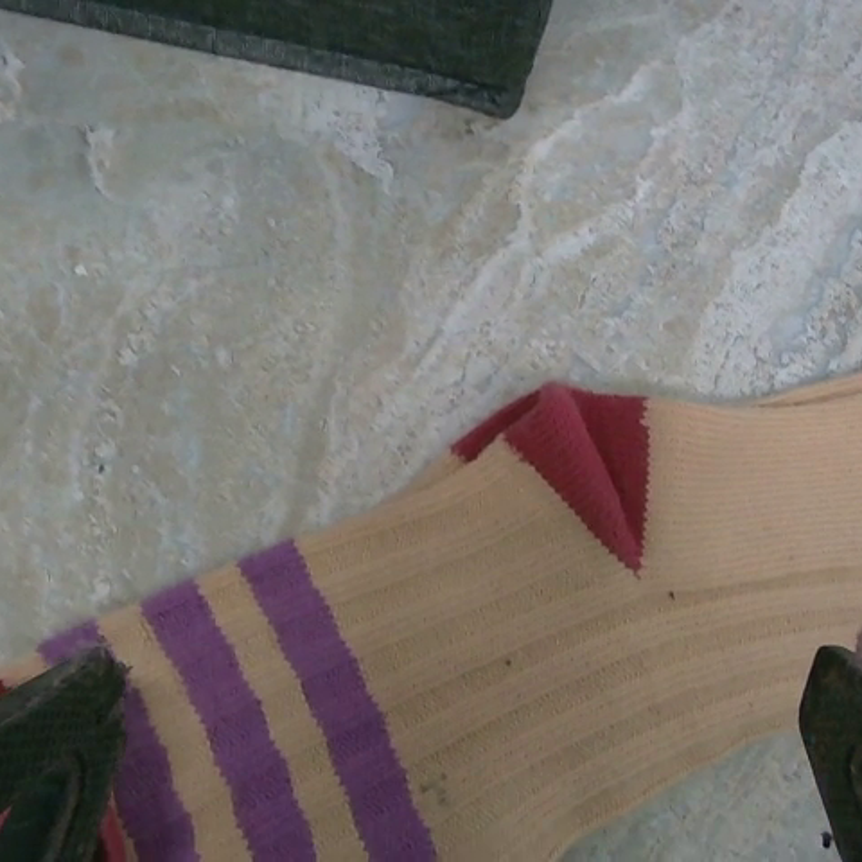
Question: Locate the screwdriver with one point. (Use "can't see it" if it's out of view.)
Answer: can't see it

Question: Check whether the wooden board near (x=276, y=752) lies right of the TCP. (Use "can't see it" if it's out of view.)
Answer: can't see it

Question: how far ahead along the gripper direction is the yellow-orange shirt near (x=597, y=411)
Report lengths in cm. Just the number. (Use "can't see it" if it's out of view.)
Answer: can't see it

